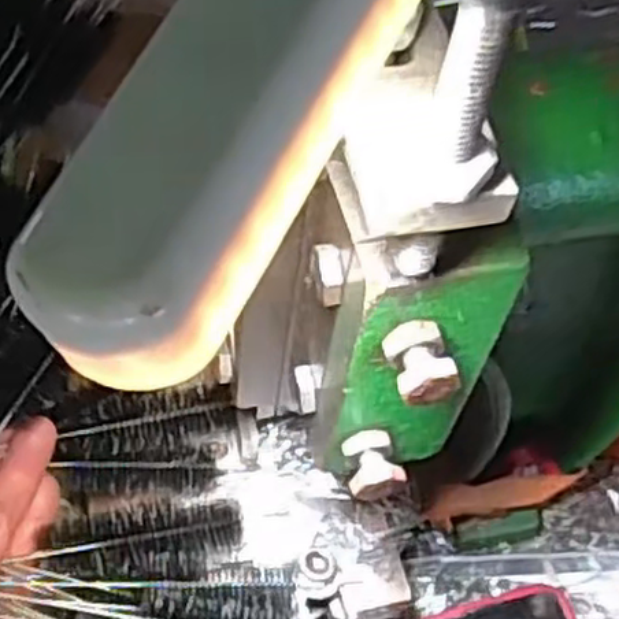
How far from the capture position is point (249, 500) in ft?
1.268

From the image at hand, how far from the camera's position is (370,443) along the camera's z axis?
27.5 centimetres

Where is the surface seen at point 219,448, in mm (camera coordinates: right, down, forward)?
(-37, 57, 387)

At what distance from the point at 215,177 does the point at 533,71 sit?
0.182 metres

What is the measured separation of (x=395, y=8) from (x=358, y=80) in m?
0.012

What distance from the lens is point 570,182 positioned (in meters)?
0.272

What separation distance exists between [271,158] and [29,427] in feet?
0.822

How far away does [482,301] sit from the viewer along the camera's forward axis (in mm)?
232

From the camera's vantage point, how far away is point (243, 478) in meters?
0.390

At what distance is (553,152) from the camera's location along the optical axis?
0.270 meters

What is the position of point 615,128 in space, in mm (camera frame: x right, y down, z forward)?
(81, -48, 273)

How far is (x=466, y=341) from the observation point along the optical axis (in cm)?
24.5

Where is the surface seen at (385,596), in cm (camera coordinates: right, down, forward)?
(2.9, 11.3, 37.3)

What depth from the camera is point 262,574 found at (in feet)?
1.224

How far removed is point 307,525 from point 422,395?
176 mm

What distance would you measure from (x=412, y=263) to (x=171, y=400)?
0.606ft

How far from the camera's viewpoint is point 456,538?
45.3 cm
